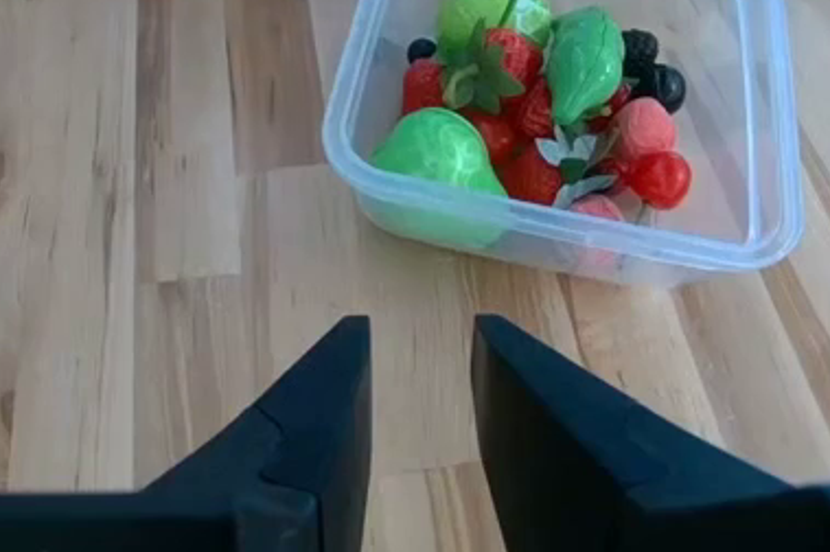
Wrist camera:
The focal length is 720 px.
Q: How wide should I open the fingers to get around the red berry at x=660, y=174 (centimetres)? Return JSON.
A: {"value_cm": 2.5}
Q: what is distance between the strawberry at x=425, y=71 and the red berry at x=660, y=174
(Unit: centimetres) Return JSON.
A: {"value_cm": 11.0}
